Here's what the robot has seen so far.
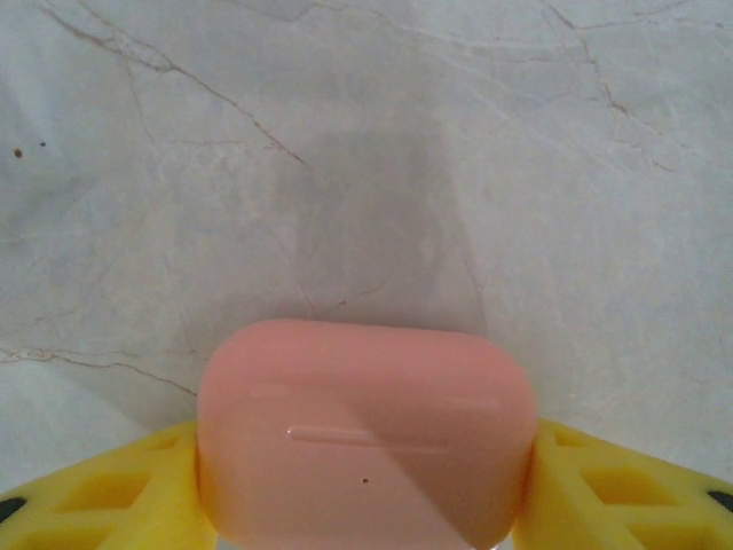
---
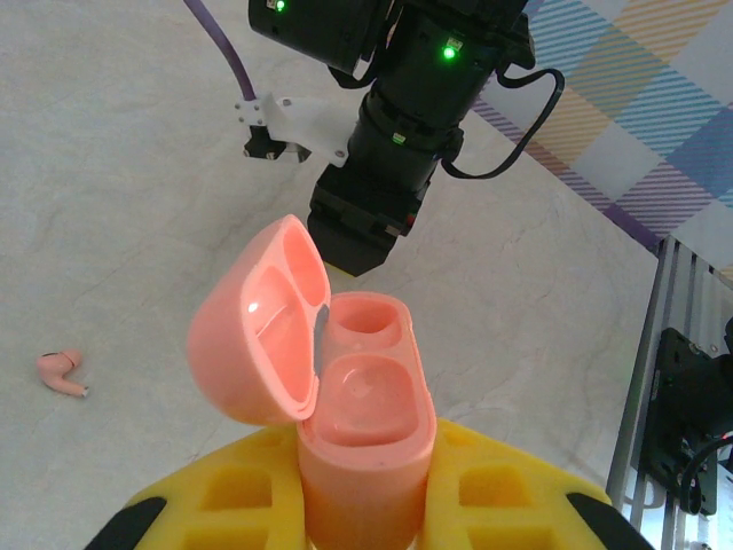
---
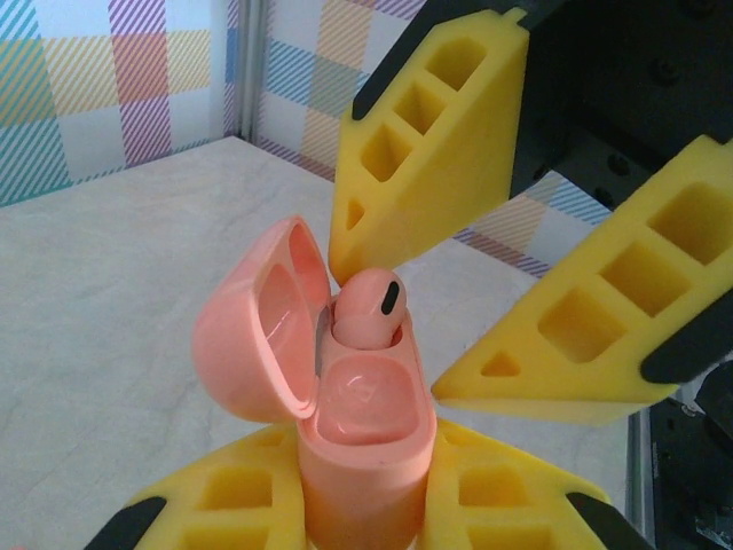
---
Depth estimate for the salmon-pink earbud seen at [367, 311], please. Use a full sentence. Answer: The camera sees the salmon-pink earbud seen at [367, 311] at a depth of 91 mm.
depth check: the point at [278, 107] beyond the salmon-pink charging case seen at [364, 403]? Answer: yes
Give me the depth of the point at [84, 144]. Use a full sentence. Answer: The estimated depth of the point at [84, 144] from the camera is 591 mm.
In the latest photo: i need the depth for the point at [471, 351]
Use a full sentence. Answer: In camera coordinates, the point at [471, 351] has a depth of 80 mm.
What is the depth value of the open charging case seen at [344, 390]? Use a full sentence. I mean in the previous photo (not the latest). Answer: The open charging case seen at [344, 390] is at a depth of 77 mm.
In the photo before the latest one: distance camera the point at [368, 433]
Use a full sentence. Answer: The photo places the point at [368, 433] at a depth of 69 mm.
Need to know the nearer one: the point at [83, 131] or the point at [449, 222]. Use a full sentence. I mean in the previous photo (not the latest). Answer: Looking at the point at [83, 131] and the point at [449, 222], what sits nearer the lens is the point at [83, 131].
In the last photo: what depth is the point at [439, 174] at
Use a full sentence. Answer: The distance between the lens and the point at [439, 174] is 97 mm.
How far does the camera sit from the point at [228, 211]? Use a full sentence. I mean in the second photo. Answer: The point at [228, 211] sits 375 mm from the camera.
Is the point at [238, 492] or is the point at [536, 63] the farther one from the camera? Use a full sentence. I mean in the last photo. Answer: As for the point at [238, 492] and the point at [536, 63], the farther away is the point at [536, 63].
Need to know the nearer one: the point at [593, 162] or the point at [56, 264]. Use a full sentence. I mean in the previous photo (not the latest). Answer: The point at [593, 162] and the point at [56, 264] differ in depth, and the closer of them is the point at [56, 264].
